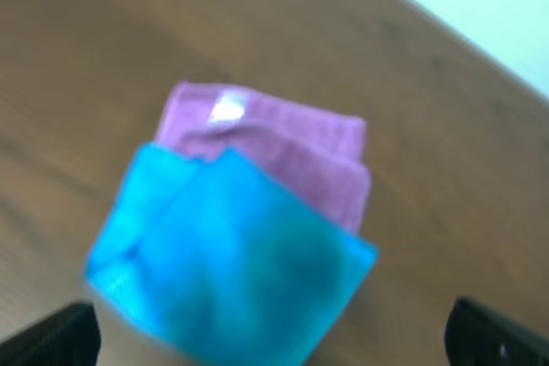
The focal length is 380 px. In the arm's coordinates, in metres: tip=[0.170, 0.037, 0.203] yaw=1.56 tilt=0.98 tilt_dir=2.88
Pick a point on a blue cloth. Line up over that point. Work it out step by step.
Blue cloth: at (232, 272)
Spot straight below the gripper: (159, 357)
Error right in the image ≈ 0.032 m
Error up in the image ≈ 0.047 m
Image right, in the arm's axes = (cos(yaw), sin(yaw)) = (cos(1.56), sin(1.56)) = (0.011, 1.000)
Image up, in the arm's axes = (-sin(yaw), cos(yaw)) = (-1.000, 0.011)
Move = error right · image right + error up · image up = 0.032 · (0.011, 1.000) + 0.047 · (-1.000, 0.011) = (-0.047, 0.033) m
New position = tip + move = (0.170, 0.037) + (-0.047, 0.033) = (0.123, 0.070) m
Distance to move = √((-0.047)² + 0.033²) = 0.057 m
Already lined up (within 0.02 m)? 0.057 ≥ 0.02, so no
